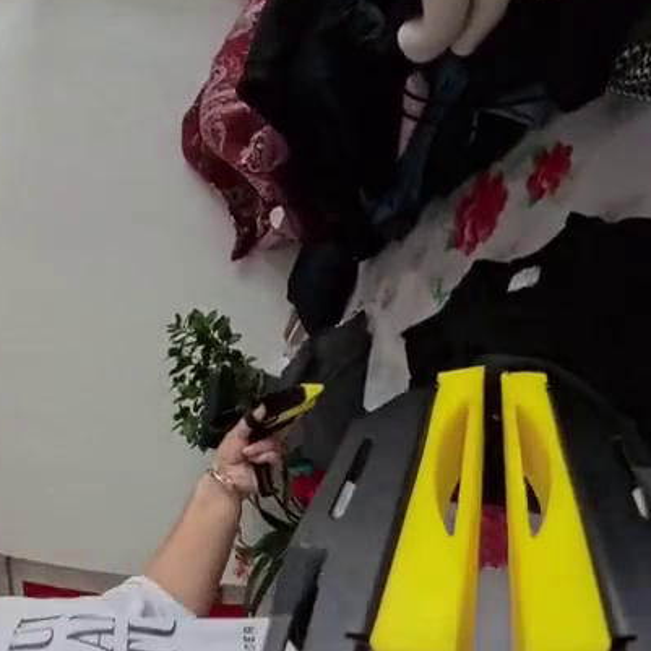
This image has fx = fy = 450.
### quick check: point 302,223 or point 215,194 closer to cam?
Point 302,223.

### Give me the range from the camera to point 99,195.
Approx. 1.930 metres.

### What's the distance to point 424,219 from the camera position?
Approx. 0.946 metres.

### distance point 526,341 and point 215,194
Approx. 1.821 metres.

